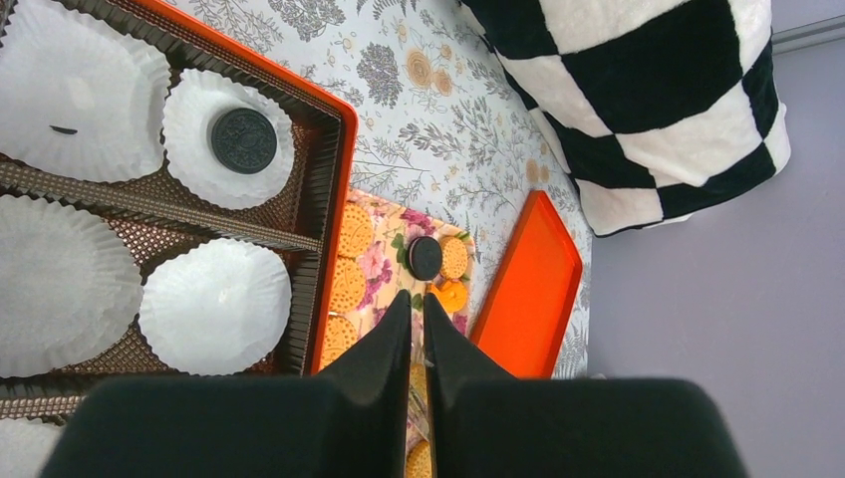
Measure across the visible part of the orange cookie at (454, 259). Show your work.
Actual span ≈ 4.7 cm
Edge pixels: (454, 237), (454, 279)
Apparent span = 279 - 237 = 42 px
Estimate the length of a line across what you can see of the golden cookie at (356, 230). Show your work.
Actual span ≈ 4.4 cm
Edge pixels: (352, 257), (361, 207)
Apparent span = sqrt((361 - 352)^2 + (257 - 207)^2) = 51 px
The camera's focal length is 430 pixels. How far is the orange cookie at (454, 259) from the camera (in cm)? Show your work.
Distance from the camera = focal length * actual span / apparent span = 430 * 4.7 / 42 = 48.1 cm
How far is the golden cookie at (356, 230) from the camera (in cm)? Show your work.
Distance from the camera = focal length * actual span / apparent span = 430 * 4.4 / 51 = 37.1 cm
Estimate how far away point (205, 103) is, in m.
0.289
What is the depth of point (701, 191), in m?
0.640
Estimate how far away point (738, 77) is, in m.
0.479
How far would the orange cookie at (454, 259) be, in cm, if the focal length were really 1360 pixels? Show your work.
Distance from the camera = focal length * actual span / apparent span = 1360 * 4.7 / 42 = 152.2 cm
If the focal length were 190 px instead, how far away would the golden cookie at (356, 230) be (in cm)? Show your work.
Distance from the camera = focal length * actual span / apparent span = 190 * 4.4 / 51 = 16.4 cm
